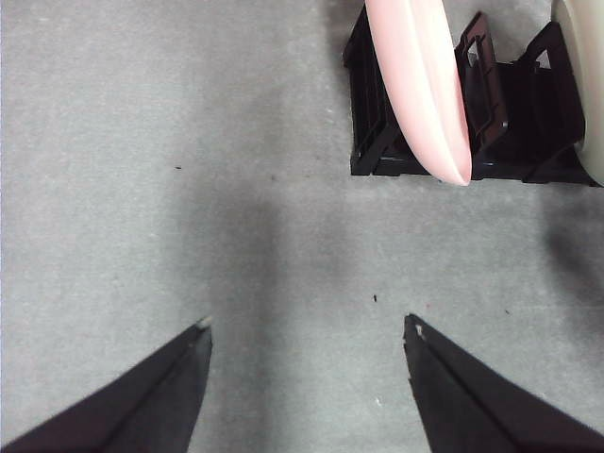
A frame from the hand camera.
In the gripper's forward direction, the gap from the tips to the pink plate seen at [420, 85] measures 14 cm.
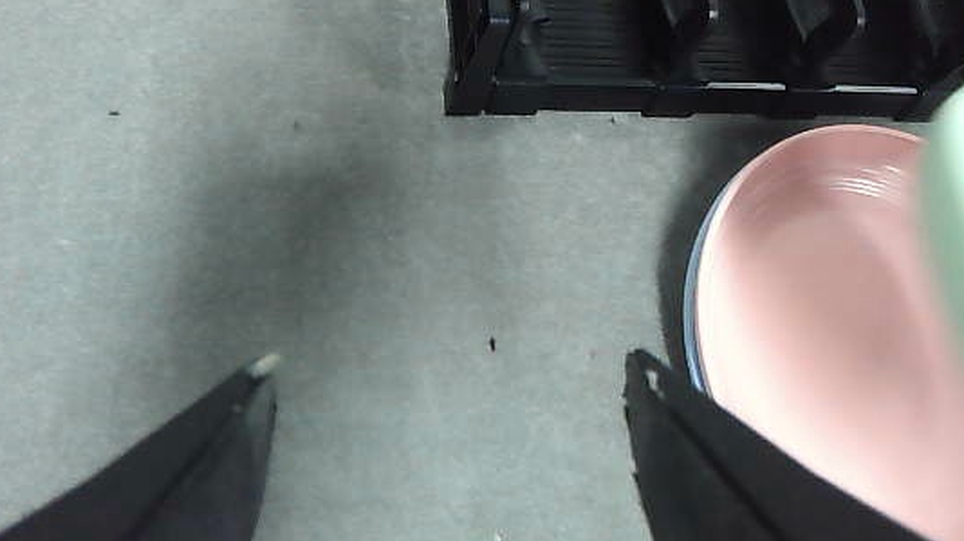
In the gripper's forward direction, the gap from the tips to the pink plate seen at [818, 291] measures 22 cm.
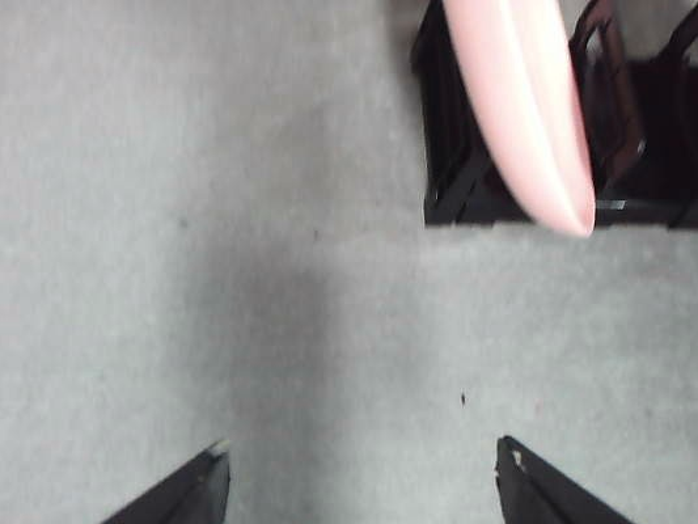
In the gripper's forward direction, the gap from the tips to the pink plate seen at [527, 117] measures 14 cm.
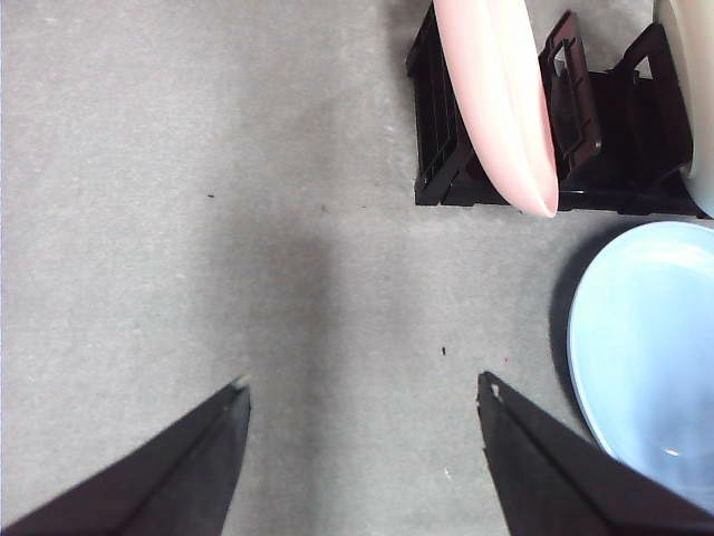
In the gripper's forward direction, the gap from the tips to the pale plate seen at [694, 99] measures 20 cm.
